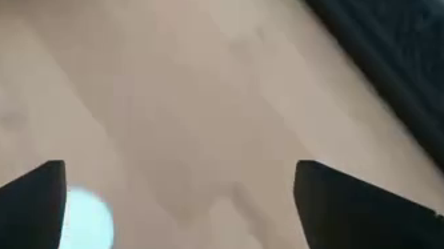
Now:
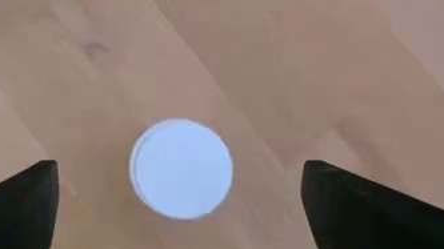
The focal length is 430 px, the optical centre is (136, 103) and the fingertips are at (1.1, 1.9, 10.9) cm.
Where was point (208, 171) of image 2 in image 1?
[86, 239]
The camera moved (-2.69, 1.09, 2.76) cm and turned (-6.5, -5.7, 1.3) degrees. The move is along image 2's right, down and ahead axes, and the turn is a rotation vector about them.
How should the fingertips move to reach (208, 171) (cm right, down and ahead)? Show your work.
Same point in image 1: (86, 239)
Lens distortion: small
With the camera's turn undone = (86, 239) rotated by (6.5, 5.7, -1.3) degrees = (132, 187)
Disparity in x = 132 - 208 = -76 px
Pixels from centre = 132 - 136 = -4 px
Depth = (focal length × move right - pixels from centre × move ahead) / disparity = (430 × (-2.69) - (-4) × 2.76) / (-76) = (-1156.7 - (-11.04)) / (-76) = -1145.66 / (-76) = 15.1 cm
Right of the camera = (x - centre x) × depth / focal length = (208 - 136) × 15.1 / 430 = 2.5 cm
Down from the camera = (y - centre y) × depth / focal length = (171 - 103) × 15.1 / 430 = 2.4 cm
From the fingertips = (right, down, depth) - fingertips = (2.5, 2.4, 15.1) - (1.1, 1.9, 10.9) = (1.4, 0.5, 4.2) cm
Is that point where the fingertips would close? no
